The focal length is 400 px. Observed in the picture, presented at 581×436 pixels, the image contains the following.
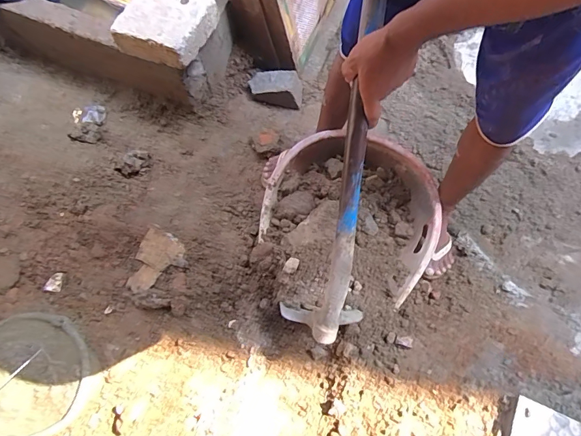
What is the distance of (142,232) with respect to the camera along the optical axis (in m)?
1.051

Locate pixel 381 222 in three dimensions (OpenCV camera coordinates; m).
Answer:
(0.251, 0.012, 1.090)

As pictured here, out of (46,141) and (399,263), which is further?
(46,141)

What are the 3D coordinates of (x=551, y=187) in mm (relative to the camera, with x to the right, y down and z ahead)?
(735, -85, 1115)

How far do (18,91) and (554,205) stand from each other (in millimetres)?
1706

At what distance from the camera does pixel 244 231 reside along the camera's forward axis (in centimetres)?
106.9

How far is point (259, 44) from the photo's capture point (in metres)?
1.255

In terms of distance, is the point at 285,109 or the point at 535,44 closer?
the point at 535,44

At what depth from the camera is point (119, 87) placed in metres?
1.277

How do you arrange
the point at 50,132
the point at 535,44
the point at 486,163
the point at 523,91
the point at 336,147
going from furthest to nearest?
the point at 50,132 → the point at 336,147 → the point at 486,163 → the point at 523,91 → the point at 535,44

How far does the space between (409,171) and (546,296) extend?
0.484 m

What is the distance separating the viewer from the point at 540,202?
1.120 m

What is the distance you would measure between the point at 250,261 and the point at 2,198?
28.14 inches

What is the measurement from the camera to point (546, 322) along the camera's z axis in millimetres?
1010

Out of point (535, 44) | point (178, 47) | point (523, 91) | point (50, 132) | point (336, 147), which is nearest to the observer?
point (535, 44)

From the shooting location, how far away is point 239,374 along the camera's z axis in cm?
88.9

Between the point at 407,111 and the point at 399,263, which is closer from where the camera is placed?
the point at 399,263

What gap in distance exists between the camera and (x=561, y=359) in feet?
3.149

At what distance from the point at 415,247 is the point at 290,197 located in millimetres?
364

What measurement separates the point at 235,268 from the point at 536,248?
837 mm

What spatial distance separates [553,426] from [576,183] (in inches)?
25.96

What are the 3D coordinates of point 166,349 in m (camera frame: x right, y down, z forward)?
(-0.281, 0.298, 0.897)

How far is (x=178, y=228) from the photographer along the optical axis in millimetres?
1062
